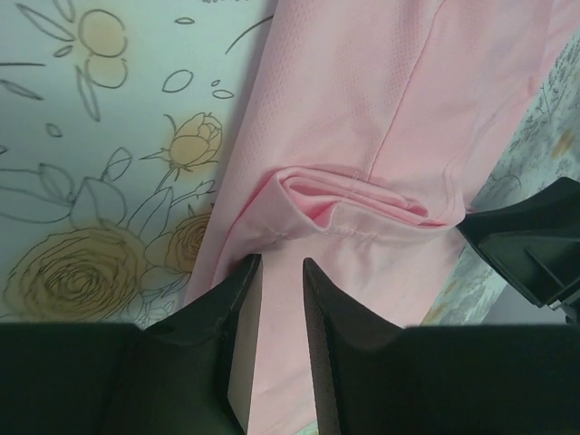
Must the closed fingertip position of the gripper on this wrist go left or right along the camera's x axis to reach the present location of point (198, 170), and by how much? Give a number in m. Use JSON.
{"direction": "left", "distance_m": 0.027}

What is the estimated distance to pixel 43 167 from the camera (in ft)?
0.290

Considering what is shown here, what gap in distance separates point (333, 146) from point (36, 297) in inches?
4.62

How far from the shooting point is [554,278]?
0.275 metres

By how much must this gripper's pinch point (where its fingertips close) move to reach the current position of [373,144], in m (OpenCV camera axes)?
(0.043, -0.053, 0.014)

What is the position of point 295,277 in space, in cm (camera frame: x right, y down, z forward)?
(0.6, 2.8, 17.7)

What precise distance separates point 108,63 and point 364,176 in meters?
0.119

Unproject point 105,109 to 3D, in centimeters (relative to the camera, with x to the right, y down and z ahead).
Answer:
(-4.6, -2.9, 9.1)

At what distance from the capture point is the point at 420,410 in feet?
0.097

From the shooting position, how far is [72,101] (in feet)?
0.281

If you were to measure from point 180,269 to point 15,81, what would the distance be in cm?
7.7

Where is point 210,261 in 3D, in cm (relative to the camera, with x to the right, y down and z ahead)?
(-2.8, 1.6, 14.0)

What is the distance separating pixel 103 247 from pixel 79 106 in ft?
0.142

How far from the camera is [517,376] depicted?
3.0 centimetres

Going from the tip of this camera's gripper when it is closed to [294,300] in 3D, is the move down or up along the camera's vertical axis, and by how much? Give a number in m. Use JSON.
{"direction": "down", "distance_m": 0.023}

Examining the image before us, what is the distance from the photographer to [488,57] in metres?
0.186

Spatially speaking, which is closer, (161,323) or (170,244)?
(161,323)

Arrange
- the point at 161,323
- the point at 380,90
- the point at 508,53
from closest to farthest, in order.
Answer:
the point at 161,323
the point at 380,90
the point at 508,53

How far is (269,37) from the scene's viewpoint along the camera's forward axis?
110mm

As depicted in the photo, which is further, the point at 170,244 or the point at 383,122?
the point at 383,122

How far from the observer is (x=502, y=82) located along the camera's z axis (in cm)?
20.8

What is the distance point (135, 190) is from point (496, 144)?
25.5 cm

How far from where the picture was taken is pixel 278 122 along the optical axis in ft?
0.408

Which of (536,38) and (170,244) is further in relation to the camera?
(536,38)

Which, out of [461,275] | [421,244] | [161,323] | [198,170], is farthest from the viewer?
[461,275]

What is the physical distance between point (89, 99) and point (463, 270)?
41.1cm

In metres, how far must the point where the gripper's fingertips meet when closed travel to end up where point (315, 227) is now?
0.021
